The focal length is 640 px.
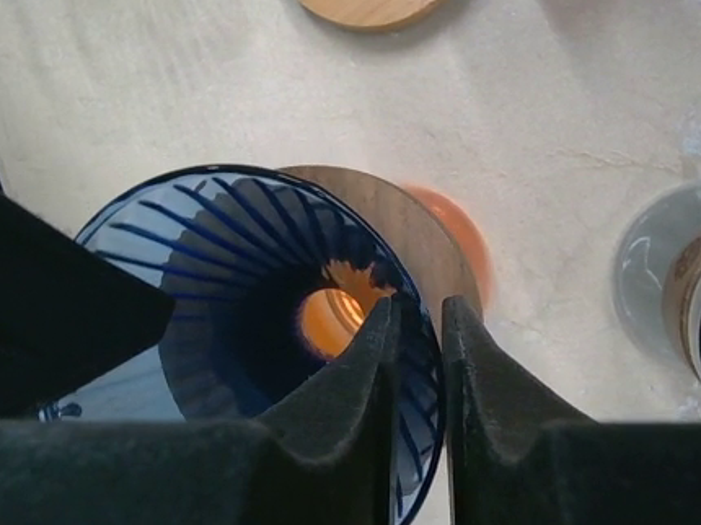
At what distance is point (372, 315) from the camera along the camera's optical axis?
13.0cm

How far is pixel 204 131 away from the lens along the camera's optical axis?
1.139 ft

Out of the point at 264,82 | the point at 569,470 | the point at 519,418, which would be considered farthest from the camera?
the point at 264,82

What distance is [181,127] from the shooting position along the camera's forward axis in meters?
0.350

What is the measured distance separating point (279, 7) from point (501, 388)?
28.7 cm

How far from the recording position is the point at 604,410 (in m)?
0.307

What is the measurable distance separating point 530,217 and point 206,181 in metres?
0.198

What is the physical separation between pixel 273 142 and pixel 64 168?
12.3 cm

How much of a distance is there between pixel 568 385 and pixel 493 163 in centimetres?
11.6

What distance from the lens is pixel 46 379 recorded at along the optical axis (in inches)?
5.34

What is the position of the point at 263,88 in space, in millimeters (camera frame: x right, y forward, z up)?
(-45, 336, 90)

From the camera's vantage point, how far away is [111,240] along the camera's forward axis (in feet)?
0.515

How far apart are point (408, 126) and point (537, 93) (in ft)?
0.214

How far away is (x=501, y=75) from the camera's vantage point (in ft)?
0.993

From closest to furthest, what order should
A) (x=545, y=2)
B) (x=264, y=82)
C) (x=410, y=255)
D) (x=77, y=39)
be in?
1. (x=410, y=255)
2. (x=545, y=2)
3. (x=264, y=82)
4. (x=77, y=39)

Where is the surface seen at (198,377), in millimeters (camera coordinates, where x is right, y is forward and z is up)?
(-43, 189, -33)

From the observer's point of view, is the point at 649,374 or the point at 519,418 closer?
the point at 519,418

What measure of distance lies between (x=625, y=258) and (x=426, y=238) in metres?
0.161

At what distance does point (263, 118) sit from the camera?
337 millimetres

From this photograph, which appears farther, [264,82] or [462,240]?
[264,82]

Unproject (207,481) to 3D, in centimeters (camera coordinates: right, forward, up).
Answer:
(-0.7, 3.4, -1.1)

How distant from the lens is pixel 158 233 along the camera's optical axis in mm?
163

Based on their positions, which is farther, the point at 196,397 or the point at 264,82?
the point at 264,82
